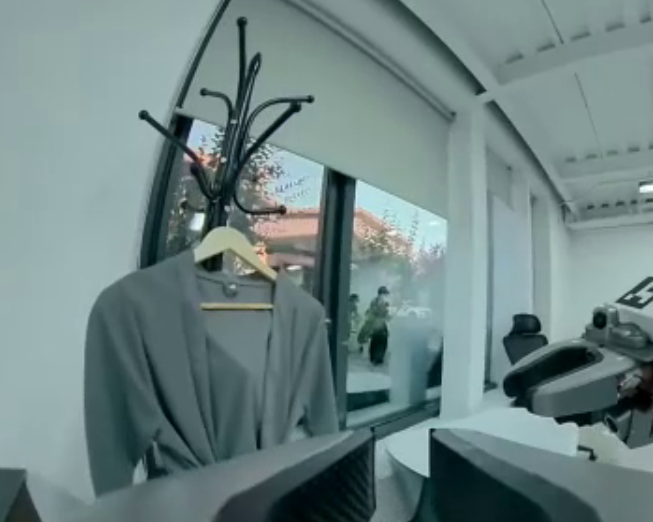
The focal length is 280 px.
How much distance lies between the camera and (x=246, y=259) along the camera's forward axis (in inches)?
22.78

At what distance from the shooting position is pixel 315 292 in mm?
1299

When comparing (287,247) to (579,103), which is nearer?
(287,247)

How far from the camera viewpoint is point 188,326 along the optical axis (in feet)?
1.464

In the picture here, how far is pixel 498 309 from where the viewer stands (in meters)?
2.201

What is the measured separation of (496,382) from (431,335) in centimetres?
110.2

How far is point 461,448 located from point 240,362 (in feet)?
1.525

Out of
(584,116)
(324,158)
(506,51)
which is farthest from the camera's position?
(584,116)

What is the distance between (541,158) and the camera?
2.164 metres

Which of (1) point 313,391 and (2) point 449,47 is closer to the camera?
(1) point 313,391

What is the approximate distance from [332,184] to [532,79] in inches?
61.02

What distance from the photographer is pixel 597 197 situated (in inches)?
107.41

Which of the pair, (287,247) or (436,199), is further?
(436,199)

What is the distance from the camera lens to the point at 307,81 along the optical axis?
1.218 m

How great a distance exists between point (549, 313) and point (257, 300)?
123.56 inches

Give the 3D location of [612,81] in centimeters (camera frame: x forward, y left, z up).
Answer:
(124.4, -196.1, 146.5)

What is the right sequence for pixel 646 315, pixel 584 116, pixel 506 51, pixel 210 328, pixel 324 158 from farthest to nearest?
pixel 584 116 > pixel 506 51 > pixel 324 158 > pixel 210 328 > pixel 646 315

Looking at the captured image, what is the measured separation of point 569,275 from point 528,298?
5.964 ft

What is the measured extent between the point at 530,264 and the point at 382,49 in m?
2.069

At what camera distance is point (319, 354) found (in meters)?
0.619

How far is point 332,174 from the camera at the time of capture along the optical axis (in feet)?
4.489

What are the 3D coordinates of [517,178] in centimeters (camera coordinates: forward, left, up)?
(229.4, -178.4, 86.4)

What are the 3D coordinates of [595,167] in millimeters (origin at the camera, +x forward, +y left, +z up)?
(2125, -2797, 1149)
